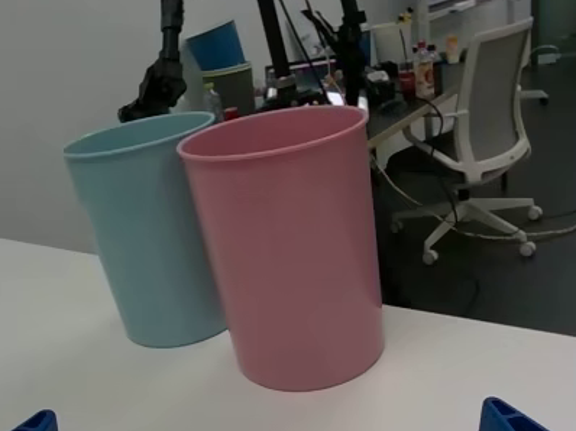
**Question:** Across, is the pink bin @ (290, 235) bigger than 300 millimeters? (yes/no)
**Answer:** no

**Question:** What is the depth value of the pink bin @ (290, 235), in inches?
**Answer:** about 17.4 inches

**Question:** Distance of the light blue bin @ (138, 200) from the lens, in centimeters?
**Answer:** about 54.7 centimeters

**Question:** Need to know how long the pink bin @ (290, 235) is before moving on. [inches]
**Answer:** about 10.4 inches

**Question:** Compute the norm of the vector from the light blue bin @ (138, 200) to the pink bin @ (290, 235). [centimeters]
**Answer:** about 18.0 centimeters

